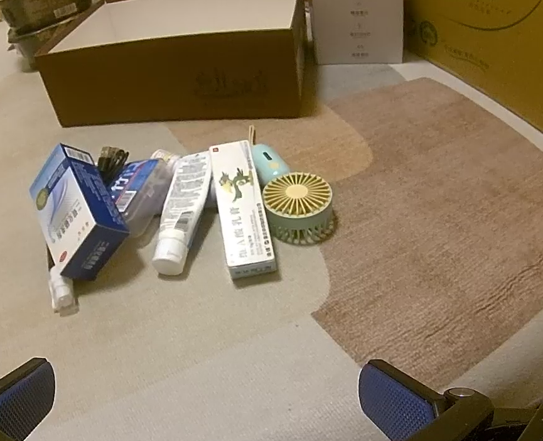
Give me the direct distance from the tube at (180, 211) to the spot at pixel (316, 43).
~37 cm.
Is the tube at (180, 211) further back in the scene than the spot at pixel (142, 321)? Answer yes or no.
Yes.
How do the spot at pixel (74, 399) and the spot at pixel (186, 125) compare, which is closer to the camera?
The spot at pixel (74, 399).
